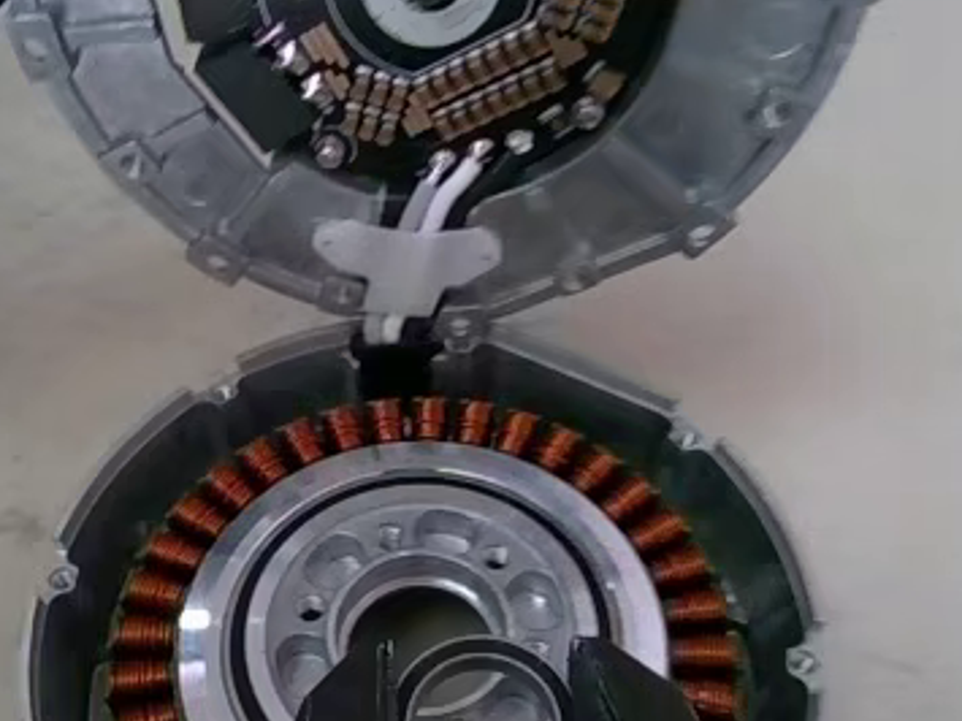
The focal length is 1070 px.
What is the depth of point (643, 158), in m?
0.128
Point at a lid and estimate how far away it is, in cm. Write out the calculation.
Pixel: (462, 88)
Opposite edges: (52, 92), (822, 92)
Span in the image = 822 − 52 = 770 px
Physical span ≈ 8.9 cm
Depth = focal length × physical span ÷ span in the image = 1070 × 8.9 ÷ 770 = 12.4 cm
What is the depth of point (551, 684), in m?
0.107
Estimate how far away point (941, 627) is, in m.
0.150
